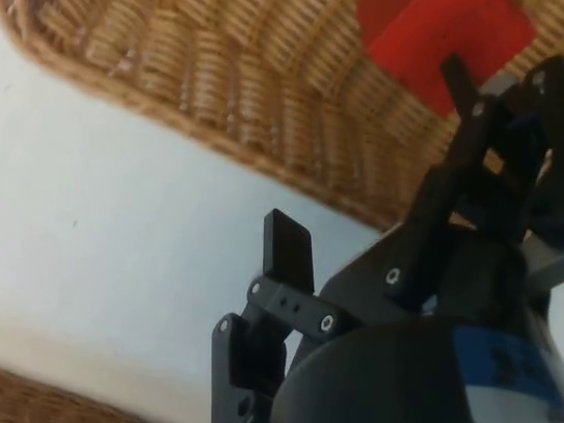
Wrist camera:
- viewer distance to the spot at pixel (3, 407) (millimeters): 490
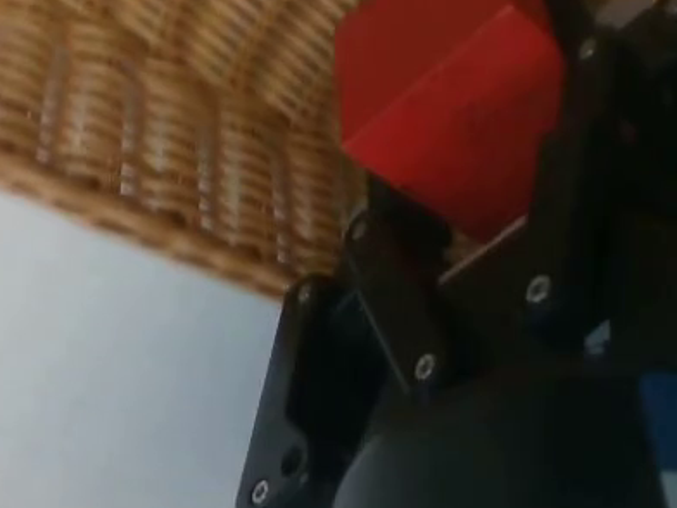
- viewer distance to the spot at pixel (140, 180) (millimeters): 294
